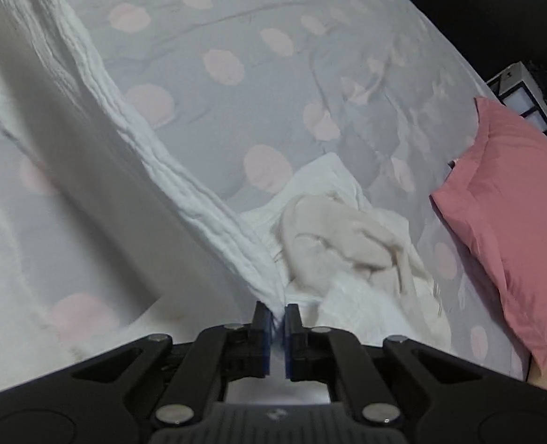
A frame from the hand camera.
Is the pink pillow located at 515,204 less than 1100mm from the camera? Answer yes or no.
yes
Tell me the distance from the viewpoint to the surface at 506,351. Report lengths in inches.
I'd say 23.4in.
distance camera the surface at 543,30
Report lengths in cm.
Depth: 137.2cm.
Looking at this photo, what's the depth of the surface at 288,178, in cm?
I'd estimate 47.7cm.
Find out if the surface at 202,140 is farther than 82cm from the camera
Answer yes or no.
no
